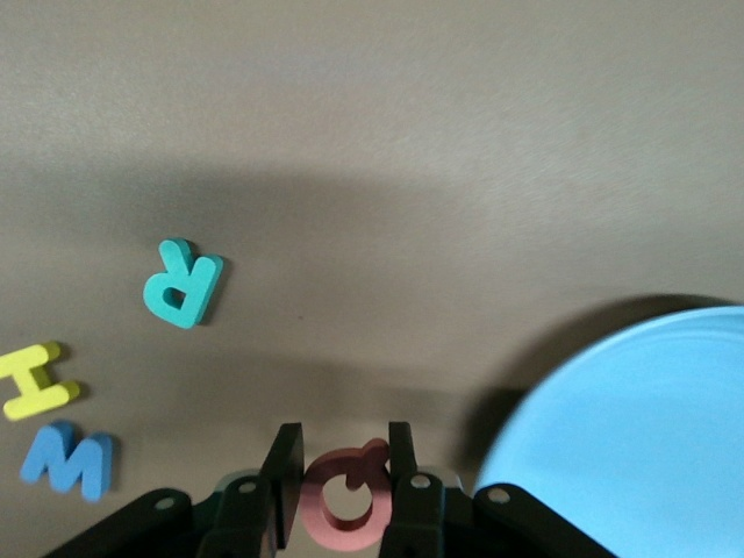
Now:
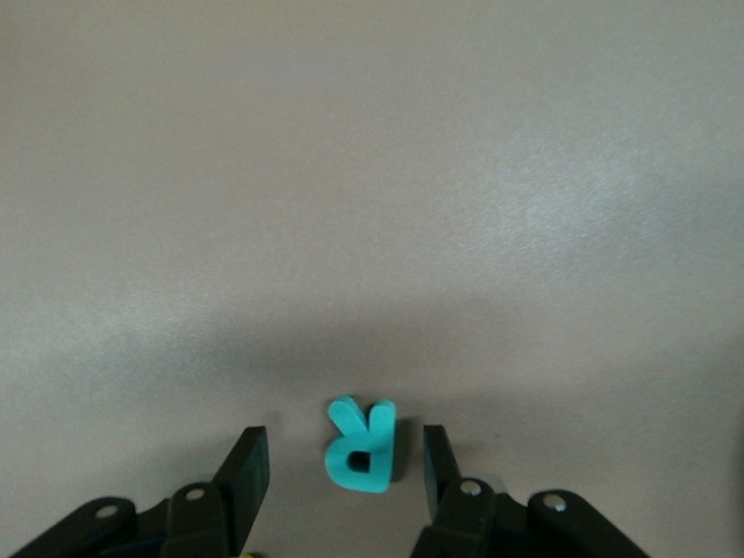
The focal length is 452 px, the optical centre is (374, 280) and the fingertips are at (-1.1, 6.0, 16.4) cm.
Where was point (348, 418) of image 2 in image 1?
[176, 258]
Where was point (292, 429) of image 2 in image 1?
[125, 251]
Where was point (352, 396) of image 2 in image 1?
[187, 241]
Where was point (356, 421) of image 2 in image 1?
[181, 263]
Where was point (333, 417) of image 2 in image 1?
[162, 253]
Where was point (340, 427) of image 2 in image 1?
[166, 263]
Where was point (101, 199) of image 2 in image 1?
out of view
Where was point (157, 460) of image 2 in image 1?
out of view
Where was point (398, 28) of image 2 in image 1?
out of view
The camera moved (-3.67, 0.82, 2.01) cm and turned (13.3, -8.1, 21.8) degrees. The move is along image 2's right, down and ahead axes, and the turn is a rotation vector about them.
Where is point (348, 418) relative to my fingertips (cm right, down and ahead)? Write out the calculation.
Same point in image 1: (176, 258)
Lens distortion: small
Corrected for the turn = (176, 258) rotated by (-13.3, 8.1, -21.8) degrees = (267, 423)
Parallax in x = 267 - 348 = -81 px
Pixels from centre = 267 - 374 = -107 px
Depth = (focal length * move right - pixels from centre * move ahead) / parallax = (452 * (-3.67) - (-107) * 2.01) / (-81) = (-1658.84 - (-215.07)) / (-81) = -1443.77 / (-81) = 17.8 cm
Right of the camera = (x - centre x) * depth / focal length = (348 - 374) * 17.8 / 452 = -1.0 cm
Down from the camera = (y - centre y) * depth / focal length = (418 - 280) * 17.8 / 452 = 5.4 cm
From the fingertips = (right, down, depth) - fingertips = (-1.0, 5.4, 17.8) - (-1.1, 6.0, 16.4) = (0.1, -0.6, 1.4) cm
Between the fingers? maybe
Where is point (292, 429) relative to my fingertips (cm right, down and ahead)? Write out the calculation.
Same point in image 1: (125, 251)
Lens distortion: small
Corrected for the turn = (125, 251) rotated by (-13.3, 8.1, -21.8) degrees = (221, 434)
Parallax in x = 221 - 292 = -71 px
Pixels from centre = 221 - 374 = -153 px
Depth = (focal length * move right - pixels from centre * move ahead) / parallax = (452 * (-3.67) - (-153) * 2.01) / (-71) = (-1658.84 - (-307.53)) / (-71) = -1351.31 / (-71) = 19.0 cm
Right of the camera = (x - centre x) * depth / focal length = (292 - 374) * 19.0 / 452 = -3.4 cm
Down from the camera = (y - centre y) * depth / focal length = (429 - 280) * 19.0 / 452 = 6.3 cm
From the fingertips = (right, down, depth) - fingertips = (-3.4, 6.3, 19.0) - (-1.1, 6.0, 16.4) = (-2.3, 0.3, 2.6) cm
Between the fingers? no
